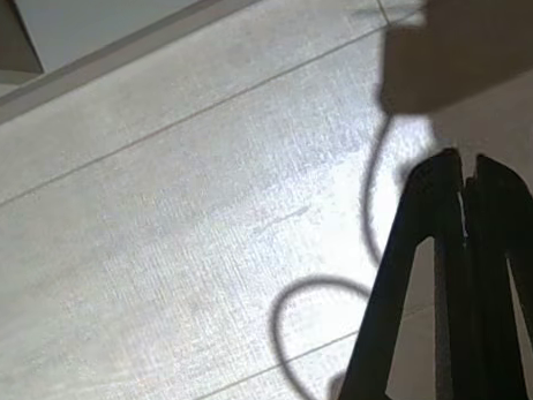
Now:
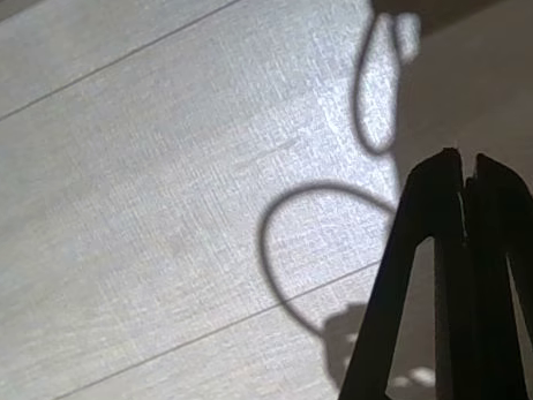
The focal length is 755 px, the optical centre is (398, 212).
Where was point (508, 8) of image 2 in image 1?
[498, 93]
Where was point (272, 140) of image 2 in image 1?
[288, 207]
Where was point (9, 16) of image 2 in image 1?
[60, 94]
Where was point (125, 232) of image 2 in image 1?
[148, 290]
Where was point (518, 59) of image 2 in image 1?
[507, 137]
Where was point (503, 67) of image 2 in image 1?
[494, 144]
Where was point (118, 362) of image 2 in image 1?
out of view
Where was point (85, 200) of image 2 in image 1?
[114, 259]
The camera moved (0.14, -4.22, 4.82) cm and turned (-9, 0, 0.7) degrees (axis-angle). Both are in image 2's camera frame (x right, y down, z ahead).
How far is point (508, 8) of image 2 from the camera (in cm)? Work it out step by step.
In image 1: (498, 93)
Lens distortion: small
With the camera's turn undone = (498, 93) rotated by (9, 0, -0.7) degrees = (500, -34)
Parallax in y = -34 - 8 = -42 px
Pixels from centre = -34 - 212 = -246 px
Depth = (focal length · move down - pixels from centre · move ahead) / parallax = (755 · (-4.22) - (-246) · 4.82) / (-42) = (-3186.1 - (-1185.72)) / (-42) = -2000.38 / (-42) = 47.6 cm
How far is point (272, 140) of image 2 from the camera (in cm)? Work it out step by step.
In image 1: (288, 207)
Lens distortion: small
With the camera's turn undone = (288, 207) rotated by (9, 0, -0.7) degrees = (286, 89)
Parallax in y = 89 - 140 = -51 px
Pixels from centre = 89 - 212 = -123 px
Depth = (focal length · move down - pixels from centre · move ahead) / parallax = (755 · (-4.22) - (-123) · 4.82) / (-51) = (-3186.1 - (-592.86)) / (-51) = -2593.24 / (-51) = 50.8 cm
